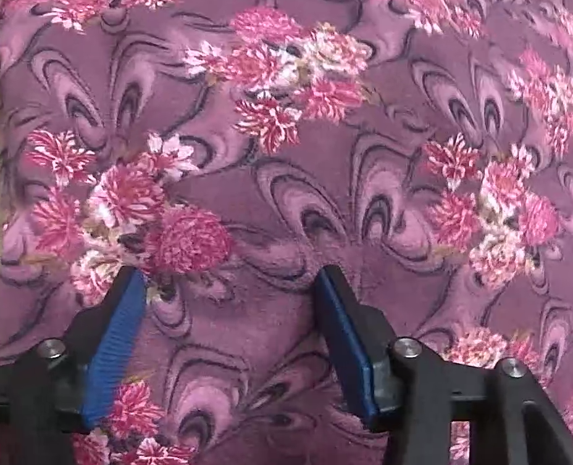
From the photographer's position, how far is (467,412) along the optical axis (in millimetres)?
73

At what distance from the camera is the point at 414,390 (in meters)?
0.07

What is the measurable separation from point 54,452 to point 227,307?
64 millimetres

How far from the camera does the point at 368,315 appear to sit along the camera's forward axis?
94mm

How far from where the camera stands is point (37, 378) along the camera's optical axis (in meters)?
0.06

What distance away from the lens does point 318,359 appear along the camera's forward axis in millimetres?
106

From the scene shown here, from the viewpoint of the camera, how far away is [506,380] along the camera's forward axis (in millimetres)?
72

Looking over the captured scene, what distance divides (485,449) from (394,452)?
0.084ft

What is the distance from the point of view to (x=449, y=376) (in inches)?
3.01

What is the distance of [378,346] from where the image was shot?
0.277ft

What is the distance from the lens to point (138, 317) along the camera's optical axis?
0.10 m

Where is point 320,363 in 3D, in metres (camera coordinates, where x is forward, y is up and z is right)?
(0.105, -0.038, 0.011)

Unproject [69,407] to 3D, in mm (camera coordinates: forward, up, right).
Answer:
(55, -33, -37)

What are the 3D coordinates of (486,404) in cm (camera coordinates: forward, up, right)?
(7.1, -4.0, 4.6)
